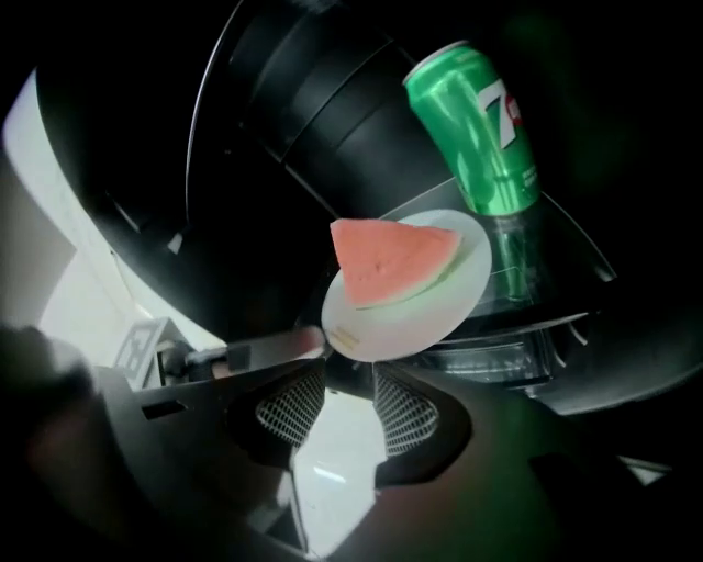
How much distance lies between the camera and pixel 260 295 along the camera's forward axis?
22.6cm

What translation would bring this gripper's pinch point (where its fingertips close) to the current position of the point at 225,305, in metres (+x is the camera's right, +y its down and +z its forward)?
(-0.158, -0.016, 0.081)

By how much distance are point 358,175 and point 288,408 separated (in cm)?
33.3

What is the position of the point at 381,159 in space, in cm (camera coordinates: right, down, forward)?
(5.2, -20.1, 24.6)

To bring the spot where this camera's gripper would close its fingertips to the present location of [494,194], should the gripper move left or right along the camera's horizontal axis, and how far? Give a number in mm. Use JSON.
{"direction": "right", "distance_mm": 112}

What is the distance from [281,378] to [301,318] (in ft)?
0.66

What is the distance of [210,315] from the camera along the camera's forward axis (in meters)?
0.17

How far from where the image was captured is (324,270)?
0.32 metres

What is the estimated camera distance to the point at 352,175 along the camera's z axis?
28.2 cm

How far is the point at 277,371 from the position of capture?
0.235 ft

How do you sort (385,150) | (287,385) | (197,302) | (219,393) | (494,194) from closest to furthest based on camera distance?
(219,393) < (287,385) < (494,194) < (197,302) < (385,150)

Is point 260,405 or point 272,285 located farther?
point 272,285

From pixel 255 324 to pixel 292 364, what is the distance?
0.16 metres

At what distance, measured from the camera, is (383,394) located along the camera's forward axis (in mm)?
84

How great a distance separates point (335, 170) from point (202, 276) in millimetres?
280

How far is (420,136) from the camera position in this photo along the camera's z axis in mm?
200

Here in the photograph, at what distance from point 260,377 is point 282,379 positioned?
10 mm

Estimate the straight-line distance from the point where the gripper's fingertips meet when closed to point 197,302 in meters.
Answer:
0.19

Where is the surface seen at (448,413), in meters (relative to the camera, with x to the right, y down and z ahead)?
(0.033, 0.046, 0.042)

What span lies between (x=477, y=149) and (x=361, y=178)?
23.8 centimetres

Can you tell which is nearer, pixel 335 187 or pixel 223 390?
pixel 223 390

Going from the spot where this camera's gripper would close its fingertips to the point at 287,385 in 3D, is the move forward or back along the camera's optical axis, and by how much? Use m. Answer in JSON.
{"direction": "back", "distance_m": 0.041}

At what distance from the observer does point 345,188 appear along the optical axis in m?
0.31

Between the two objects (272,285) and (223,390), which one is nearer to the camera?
(223,390)

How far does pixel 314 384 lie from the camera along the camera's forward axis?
0.301 feet

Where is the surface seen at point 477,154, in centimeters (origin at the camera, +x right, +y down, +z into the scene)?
(8.2, -8.1, 7.8)

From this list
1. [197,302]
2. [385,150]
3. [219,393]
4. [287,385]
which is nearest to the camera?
[219,393]
